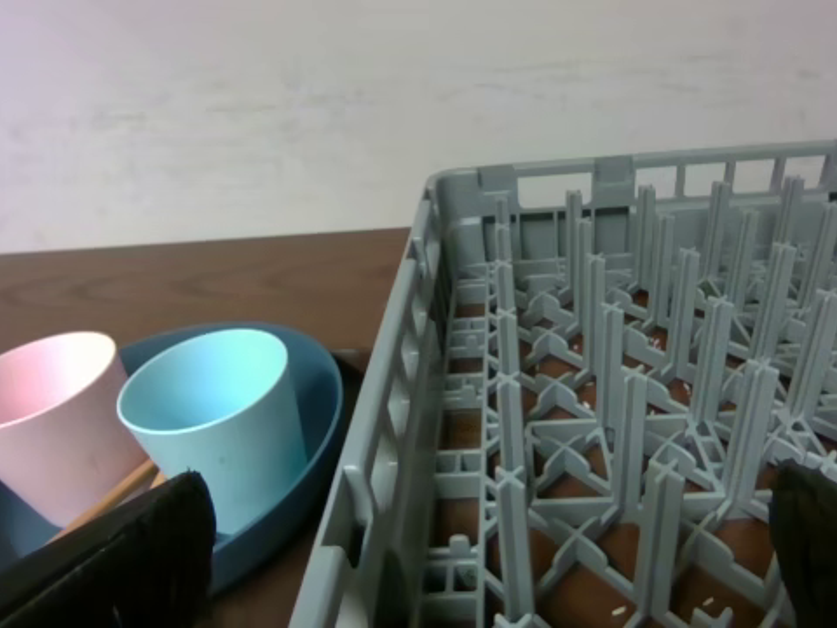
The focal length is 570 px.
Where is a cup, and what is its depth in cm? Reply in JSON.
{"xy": [208, 372], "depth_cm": 29.3}
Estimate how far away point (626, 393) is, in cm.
23.9
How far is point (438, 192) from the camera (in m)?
0.43
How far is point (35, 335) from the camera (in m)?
0.49
